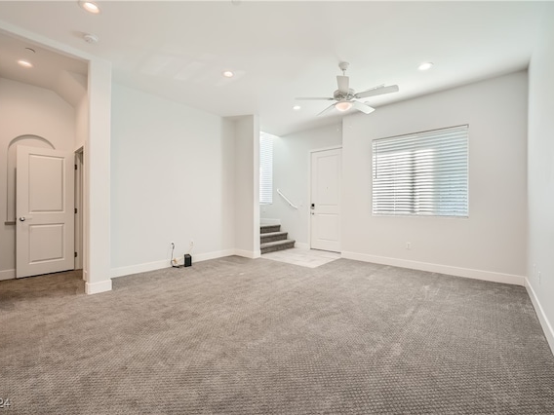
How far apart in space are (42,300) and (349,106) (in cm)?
451

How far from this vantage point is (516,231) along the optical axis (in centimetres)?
381

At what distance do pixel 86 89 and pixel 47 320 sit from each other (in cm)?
304

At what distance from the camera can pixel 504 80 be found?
385 centimetres

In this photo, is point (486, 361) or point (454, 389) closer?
point (454, 389)

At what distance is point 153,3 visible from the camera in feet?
7.81

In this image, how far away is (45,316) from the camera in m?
2.54

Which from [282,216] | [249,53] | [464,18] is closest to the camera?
[464,18]

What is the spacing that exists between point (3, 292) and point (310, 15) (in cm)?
474

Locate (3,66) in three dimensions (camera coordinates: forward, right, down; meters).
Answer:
(3.39, -3.62, -1.86)

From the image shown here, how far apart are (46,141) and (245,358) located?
4.65 meters

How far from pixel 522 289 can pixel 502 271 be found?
14.1 inches

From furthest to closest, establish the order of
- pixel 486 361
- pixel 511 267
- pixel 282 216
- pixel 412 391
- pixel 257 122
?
pixel 282 216
pixel 257 122
pixel 511 267
pixel 486 361
pixel 412 391

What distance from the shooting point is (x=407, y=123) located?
4.72m

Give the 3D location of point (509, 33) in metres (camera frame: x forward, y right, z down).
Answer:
(2.90, 2.44, -1.83)

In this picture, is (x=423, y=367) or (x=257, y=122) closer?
(x=423, y=367)

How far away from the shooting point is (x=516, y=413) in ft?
4.87

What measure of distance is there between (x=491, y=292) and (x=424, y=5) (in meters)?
3.35

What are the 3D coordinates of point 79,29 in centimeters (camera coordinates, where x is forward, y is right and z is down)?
(273, -209, -188)

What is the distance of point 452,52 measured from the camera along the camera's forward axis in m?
3.25

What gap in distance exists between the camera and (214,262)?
501 cm

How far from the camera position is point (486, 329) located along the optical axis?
96.5 inches

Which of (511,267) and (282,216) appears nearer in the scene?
(511,267)
